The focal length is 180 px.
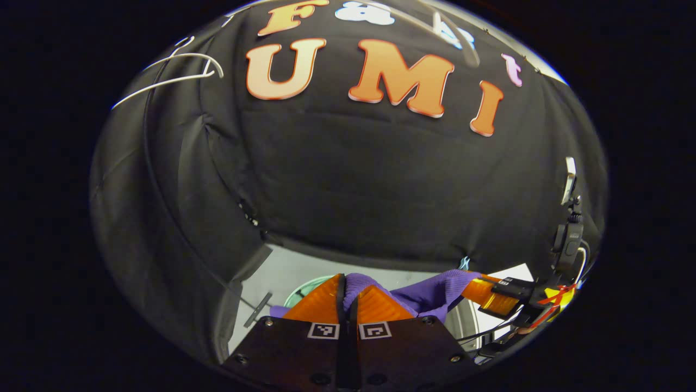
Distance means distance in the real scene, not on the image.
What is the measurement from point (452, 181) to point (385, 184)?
296mm

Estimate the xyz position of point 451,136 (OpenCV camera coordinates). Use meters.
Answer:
(0.401, -0.268, 0.535)

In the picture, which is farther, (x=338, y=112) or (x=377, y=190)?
(x=377, y=190)

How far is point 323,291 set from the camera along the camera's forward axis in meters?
0.119

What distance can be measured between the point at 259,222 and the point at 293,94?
814mm

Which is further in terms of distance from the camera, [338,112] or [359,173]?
[359,173]

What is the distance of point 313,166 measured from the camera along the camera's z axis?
710 mm

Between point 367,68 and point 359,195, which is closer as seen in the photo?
point 367,68

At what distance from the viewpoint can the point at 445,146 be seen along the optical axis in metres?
0.566

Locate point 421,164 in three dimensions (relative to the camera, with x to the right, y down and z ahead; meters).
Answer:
(0.299, -0.154, 0.632)

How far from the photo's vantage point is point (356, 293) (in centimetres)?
11.9

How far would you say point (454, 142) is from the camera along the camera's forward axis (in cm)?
54.4

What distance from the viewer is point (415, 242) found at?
0.881m

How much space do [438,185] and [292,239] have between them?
874mm

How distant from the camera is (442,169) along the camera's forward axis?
62.1cm

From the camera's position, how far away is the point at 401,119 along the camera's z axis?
1.788 ft

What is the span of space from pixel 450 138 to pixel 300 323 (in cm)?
71.8
